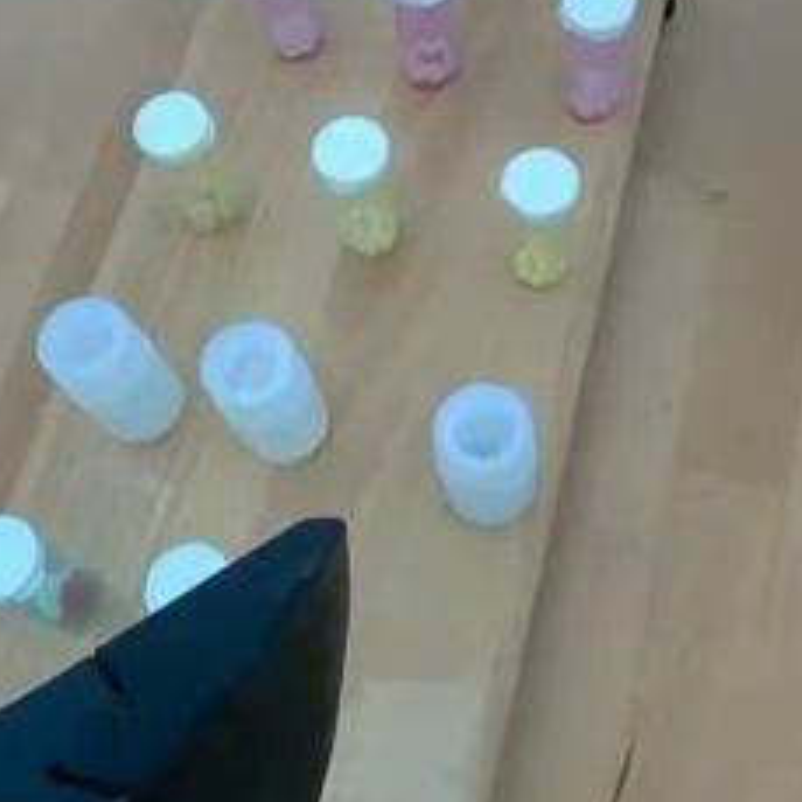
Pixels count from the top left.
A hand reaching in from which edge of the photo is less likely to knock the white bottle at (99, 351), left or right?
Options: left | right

right

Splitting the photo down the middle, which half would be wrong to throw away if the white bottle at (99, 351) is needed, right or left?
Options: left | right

left

